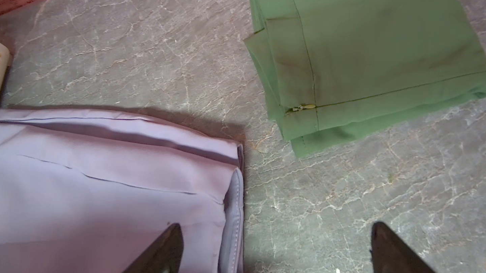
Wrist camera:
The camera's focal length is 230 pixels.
In gripper-forward terms, how far away is the green skirt from the tips? A rough figure will do. Reply in plain English.
Answer: In the pointing direction, the distance still to close between the jaws and the green skirt is 17 cm.
Relative to my gripper, is the green skirt on the left or the right? Reply in plain English.
Answer: In the photo, the green skirt is found to the right of the gripper.
What's the image-vertical offset of the green skirt from the gripper's line in the wrist camera? A rough figure will do. Reply in plain English.
Answer: The up/down offset of the green skirt from the tool axis, in the gripper's own frame, is 6 cm up.
